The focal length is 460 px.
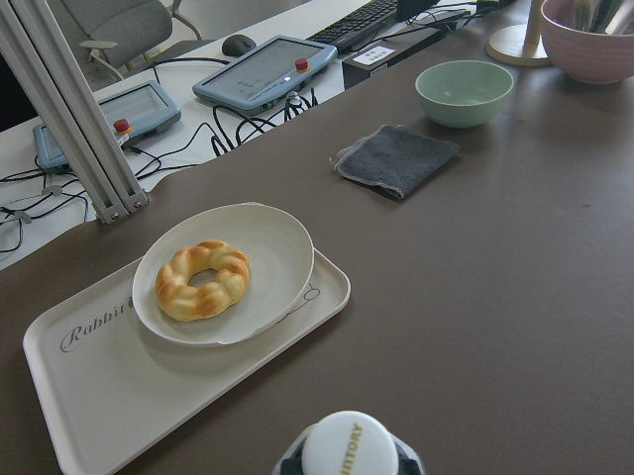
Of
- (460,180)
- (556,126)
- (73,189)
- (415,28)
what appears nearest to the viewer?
(460,180)

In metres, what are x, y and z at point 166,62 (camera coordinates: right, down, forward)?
(-0.407, -0.481, 1.247)

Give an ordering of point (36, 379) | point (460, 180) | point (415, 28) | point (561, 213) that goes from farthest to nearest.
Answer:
point (415, 28), point (460, 180), point (561, 213), point (36, 379)

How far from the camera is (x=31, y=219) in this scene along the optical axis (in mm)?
837

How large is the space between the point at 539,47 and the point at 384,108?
0.959 feet

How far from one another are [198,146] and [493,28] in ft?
2.048

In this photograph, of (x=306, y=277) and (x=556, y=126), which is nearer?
(x=306, y=277)

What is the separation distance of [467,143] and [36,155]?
898mm

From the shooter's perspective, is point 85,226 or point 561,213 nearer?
point 561,213

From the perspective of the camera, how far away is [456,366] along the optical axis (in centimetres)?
41.0

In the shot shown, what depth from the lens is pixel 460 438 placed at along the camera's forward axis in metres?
0.366

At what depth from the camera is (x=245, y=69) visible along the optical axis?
1089mm

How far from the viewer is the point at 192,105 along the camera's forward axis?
1056 millimetres

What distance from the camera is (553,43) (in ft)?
2.215

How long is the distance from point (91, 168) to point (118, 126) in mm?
407

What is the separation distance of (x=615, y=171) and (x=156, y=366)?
57.1 cm

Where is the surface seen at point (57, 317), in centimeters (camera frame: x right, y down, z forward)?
(-28.8, 8.6, 51.1)

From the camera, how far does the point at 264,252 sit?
0.538m

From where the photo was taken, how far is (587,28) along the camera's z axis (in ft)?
2.249

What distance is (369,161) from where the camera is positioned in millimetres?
631

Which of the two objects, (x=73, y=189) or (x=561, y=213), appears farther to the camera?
(x=73, y=189)

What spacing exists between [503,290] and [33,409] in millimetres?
472

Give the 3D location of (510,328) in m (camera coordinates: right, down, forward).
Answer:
(0.180, 0.082, 0.430)
